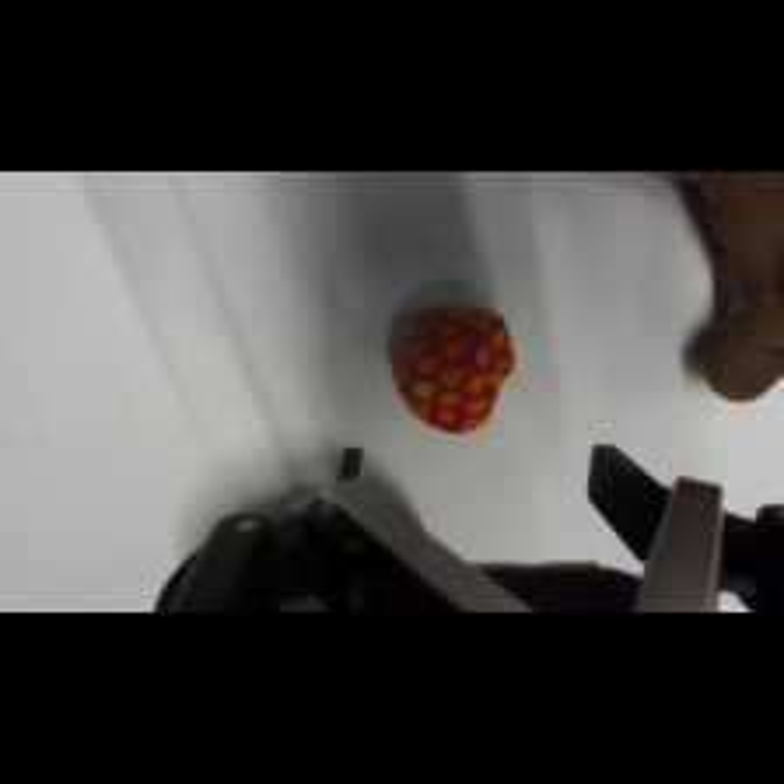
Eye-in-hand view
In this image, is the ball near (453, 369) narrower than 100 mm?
yes

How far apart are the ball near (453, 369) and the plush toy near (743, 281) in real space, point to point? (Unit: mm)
The real-world distance between the ball near (453, 369) and the plush toy near (743, 281) is approximately 170 mm.

